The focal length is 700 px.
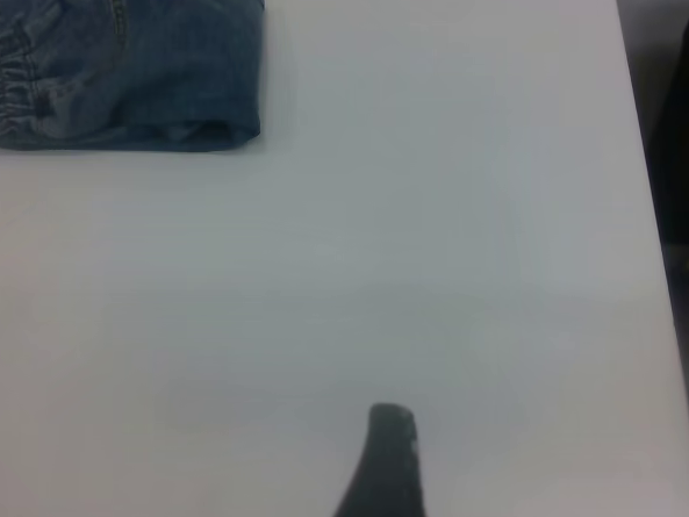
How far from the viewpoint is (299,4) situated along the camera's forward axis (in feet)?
1.949

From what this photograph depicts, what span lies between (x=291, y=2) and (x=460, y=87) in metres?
0.167

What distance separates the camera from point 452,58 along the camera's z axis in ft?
1.822

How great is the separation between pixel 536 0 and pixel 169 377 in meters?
0.421

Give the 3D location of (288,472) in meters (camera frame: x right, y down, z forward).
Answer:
(-0.031, 0.117, 0.387)

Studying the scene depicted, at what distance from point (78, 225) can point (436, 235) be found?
0.240 meters

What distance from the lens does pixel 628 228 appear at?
46.9cm

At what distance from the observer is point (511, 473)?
38.5cm

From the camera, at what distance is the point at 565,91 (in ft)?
1.750

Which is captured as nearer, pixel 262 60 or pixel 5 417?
pixel 5 417

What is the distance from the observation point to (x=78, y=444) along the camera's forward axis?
0.398m

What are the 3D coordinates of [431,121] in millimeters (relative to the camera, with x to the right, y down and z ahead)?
(64, -101, 520)

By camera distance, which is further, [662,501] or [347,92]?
[347,92]

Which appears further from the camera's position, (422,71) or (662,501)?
(422,71)

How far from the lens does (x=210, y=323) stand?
1.433 feet

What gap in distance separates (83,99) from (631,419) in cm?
41.2

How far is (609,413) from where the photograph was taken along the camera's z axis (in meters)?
0.404

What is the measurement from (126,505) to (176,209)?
0.196m

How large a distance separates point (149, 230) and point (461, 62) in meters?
0.271

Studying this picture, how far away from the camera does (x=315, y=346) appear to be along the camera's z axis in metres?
0.427

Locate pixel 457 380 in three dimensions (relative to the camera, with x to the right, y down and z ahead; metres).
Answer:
(0.066, 0.071, 0.414)
